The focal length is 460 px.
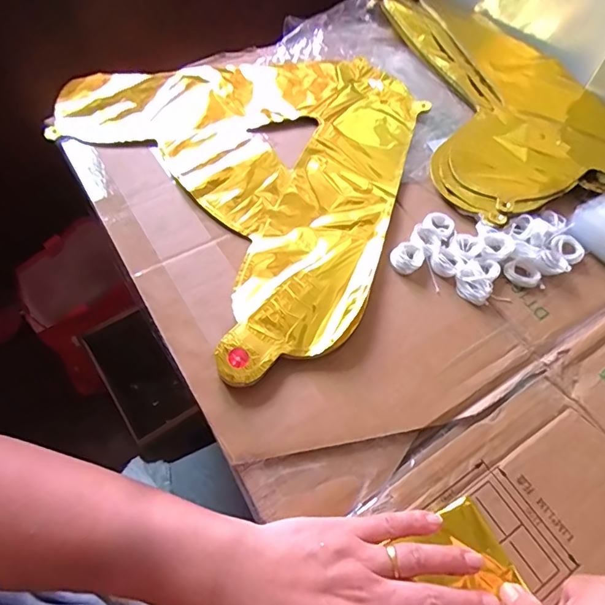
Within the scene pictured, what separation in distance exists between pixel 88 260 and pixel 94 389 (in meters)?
0.347

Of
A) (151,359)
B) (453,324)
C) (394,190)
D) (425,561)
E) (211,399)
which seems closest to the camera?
(425,561)

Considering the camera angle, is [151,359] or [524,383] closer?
[524,383]

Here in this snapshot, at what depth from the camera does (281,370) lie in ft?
1.151

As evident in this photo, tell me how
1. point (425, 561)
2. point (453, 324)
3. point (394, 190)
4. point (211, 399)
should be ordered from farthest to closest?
point (394, 190) → point (453, 324) → point (211, 399) → point (425, 561)

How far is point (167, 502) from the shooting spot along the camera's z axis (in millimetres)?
283

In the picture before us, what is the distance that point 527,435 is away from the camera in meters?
0.343

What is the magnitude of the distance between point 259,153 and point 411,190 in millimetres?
163

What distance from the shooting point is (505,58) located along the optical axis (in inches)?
24.55

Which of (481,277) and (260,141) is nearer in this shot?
(481,277)

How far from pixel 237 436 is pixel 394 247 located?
211 mm

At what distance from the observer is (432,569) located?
278 mm

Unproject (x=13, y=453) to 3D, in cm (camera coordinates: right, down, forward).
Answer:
(-17.6, 9.2, 28.2)

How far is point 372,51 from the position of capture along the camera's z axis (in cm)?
60.9

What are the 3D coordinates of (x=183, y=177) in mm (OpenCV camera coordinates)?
(-118, -124, 460)

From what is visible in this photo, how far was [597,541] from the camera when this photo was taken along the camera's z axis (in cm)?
30.9

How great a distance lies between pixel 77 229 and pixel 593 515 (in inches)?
34.96

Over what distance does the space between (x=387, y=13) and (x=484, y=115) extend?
0.766 feet

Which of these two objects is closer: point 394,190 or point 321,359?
point 321,359

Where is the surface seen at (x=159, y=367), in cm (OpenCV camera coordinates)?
(-40.1, 18.3, 129.8)

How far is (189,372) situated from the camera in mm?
353

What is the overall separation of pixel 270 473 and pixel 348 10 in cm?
61.8

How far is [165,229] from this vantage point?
1.390 ft
